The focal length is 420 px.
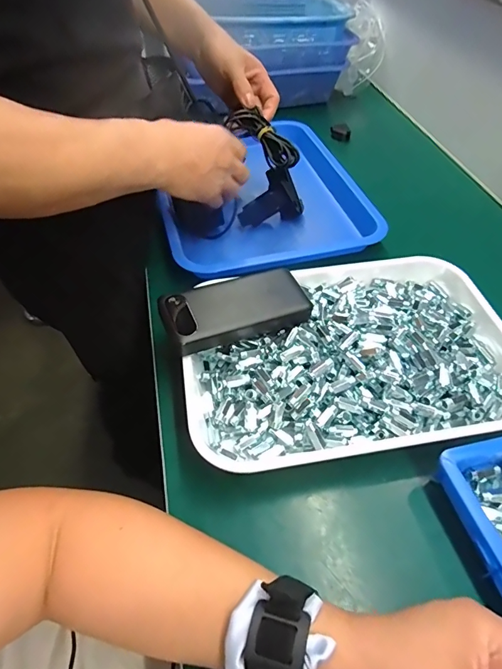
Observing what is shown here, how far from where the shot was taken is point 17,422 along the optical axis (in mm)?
1309

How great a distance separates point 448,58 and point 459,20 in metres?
0.065

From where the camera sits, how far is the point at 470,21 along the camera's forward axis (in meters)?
0.727

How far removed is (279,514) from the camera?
378mm

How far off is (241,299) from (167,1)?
0.434 m

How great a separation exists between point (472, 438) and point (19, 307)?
1522 millimetres

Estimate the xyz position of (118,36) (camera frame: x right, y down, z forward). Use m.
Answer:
(-0.137, -0.309, 0.431)

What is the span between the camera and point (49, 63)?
1.297ft

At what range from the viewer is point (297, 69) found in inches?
33.68

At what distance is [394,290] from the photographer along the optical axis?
20.20 inches

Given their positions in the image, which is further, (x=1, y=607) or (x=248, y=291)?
(x=248, y=291)

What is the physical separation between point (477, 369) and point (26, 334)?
1425 millimetres

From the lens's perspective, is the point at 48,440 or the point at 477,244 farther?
the point at 48,440

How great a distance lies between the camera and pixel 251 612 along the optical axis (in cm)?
25.5

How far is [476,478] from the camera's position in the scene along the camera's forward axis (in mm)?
366

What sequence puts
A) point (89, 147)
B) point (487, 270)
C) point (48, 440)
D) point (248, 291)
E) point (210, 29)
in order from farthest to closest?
1. point (48, 440)
2. point (487, 270)
3. point (210, 29)
4. point (248, 291)
5. point (89, 147)

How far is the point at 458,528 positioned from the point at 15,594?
1.108ft

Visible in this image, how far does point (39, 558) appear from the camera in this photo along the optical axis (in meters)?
0.270

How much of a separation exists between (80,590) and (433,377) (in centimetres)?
34.7

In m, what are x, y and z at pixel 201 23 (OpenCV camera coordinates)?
(-0.067, -0.420, 0.561)

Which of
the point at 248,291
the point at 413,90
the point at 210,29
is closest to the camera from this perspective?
the point at 248,291

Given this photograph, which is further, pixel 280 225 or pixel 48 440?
pixel 48 440

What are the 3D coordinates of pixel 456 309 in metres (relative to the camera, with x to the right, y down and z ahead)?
(0.244, -0.029, 0.494)
